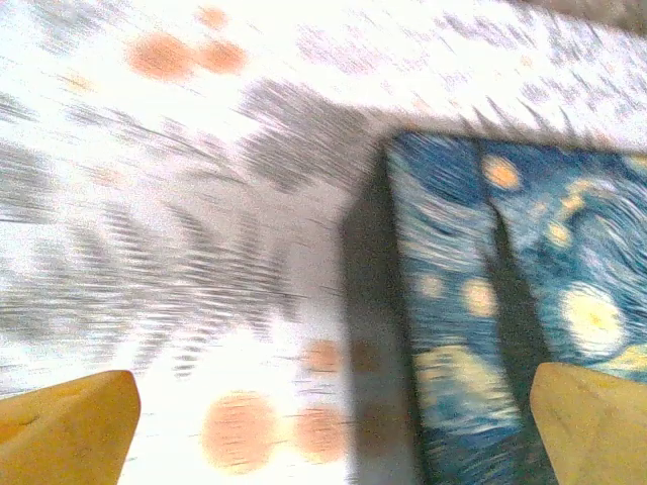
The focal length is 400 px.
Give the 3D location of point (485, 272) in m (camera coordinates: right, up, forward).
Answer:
(0.065, -0.012, 0.161)

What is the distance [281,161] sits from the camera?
25.8 centimetres

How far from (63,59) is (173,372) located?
0.688 ft

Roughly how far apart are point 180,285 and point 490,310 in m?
0.157

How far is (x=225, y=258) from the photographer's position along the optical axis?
226mm

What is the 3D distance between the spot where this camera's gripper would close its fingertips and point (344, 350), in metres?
0.132

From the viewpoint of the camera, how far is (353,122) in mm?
282

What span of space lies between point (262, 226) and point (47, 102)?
0.150 metres

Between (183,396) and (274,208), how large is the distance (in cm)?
11.6

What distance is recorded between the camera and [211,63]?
273 millimetres

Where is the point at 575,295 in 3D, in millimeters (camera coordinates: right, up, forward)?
(107, -22, 167)

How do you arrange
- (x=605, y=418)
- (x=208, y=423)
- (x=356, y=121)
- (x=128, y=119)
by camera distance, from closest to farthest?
(x=605, y=418), (x=208, y=423), (x=128, y=119), (x=356, y=121)

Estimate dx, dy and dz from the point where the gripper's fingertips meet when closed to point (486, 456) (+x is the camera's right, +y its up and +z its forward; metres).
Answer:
(0.054, -0.040, 0.042)

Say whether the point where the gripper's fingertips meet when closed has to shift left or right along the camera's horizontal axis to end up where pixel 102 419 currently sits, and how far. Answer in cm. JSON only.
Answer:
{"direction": "left", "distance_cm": 4.9}

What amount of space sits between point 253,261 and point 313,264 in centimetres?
3.6

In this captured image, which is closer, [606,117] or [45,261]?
[45,261]

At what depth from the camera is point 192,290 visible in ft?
0.708

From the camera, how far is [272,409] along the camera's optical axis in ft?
0.668

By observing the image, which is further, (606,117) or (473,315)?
(606,117)

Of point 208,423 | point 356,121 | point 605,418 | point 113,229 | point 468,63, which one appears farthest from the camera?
point 468,63

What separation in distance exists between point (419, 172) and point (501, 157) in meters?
0.046

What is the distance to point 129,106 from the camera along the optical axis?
9.72 inches

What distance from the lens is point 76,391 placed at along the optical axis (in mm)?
80

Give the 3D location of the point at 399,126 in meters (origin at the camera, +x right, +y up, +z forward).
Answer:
(0.054, 0.086, 0.291)

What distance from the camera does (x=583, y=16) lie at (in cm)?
40.2

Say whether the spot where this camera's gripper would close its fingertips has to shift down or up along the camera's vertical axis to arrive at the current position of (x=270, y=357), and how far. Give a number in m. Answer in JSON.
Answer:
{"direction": "down", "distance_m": 0.027}

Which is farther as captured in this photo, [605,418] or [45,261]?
[45,261]
